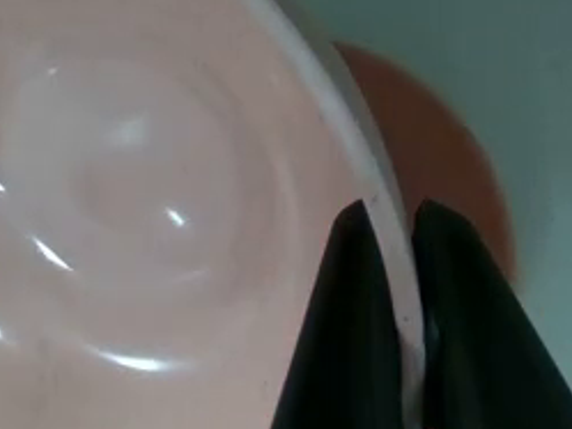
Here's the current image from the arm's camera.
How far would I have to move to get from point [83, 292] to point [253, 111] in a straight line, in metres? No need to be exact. approx. 0.06 m
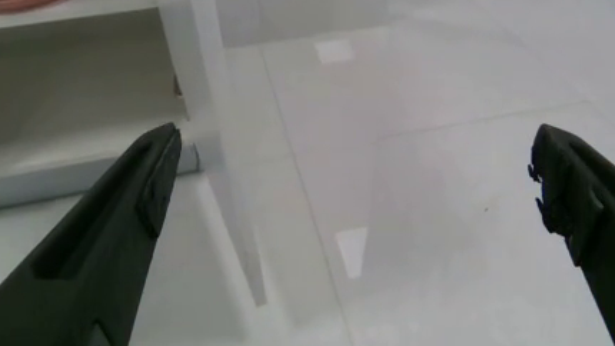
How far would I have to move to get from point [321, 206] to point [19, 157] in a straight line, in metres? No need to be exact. approx. 0.58 m
